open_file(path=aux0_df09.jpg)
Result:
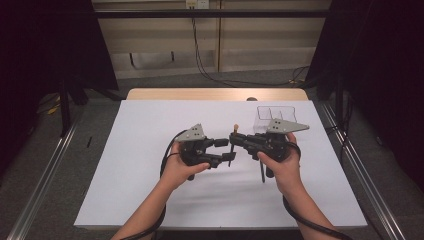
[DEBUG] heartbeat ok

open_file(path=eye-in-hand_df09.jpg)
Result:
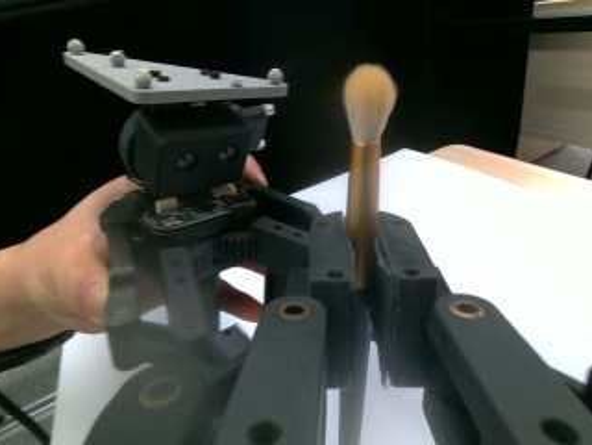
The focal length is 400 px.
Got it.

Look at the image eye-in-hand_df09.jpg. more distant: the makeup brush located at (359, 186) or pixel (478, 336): makeup brush located at (359, 186)
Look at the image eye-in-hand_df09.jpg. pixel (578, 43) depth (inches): 51.1
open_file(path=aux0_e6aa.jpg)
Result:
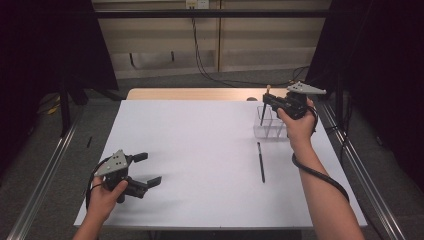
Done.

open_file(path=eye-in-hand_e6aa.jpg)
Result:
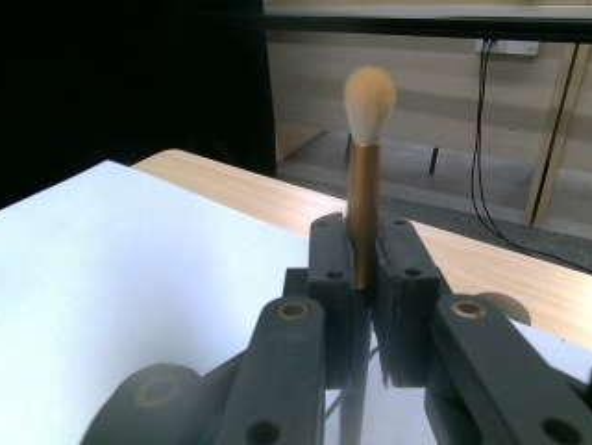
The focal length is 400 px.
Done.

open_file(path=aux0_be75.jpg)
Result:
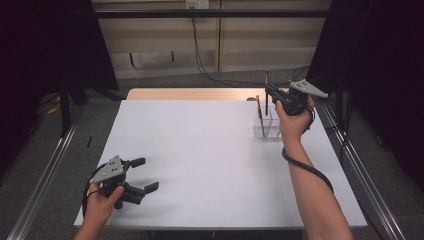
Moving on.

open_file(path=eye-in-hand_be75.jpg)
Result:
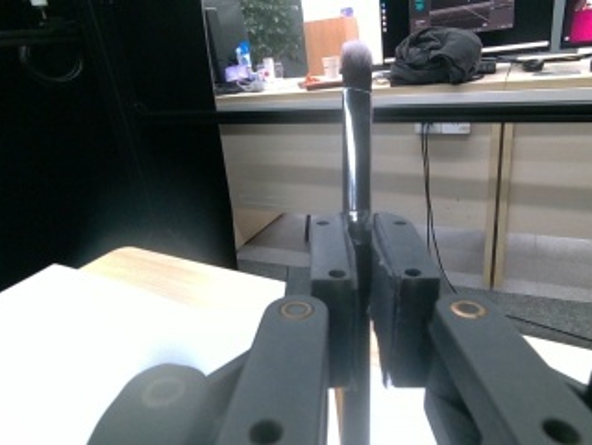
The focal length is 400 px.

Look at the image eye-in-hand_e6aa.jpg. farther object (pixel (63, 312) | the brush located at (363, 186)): pixel (63, 312)
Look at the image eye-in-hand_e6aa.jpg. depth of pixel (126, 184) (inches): 21.0
